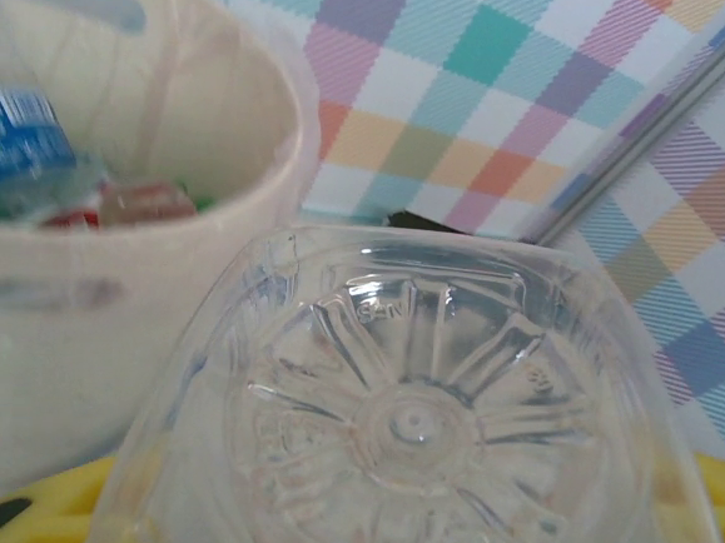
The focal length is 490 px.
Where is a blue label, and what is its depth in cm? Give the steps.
Position in the image: (30, 143)
Edges: (34, 90), (34, 175)
Apparent size = 175 − 90 = 85 px
Actual size ≈ 5.1 cm
Distance = focal length × actual size / apparent size = 490 × 5.1 / 85 = 29.4 cm
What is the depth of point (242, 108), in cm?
34.4
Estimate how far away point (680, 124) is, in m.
0.796
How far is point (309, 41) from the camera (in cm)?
53.5
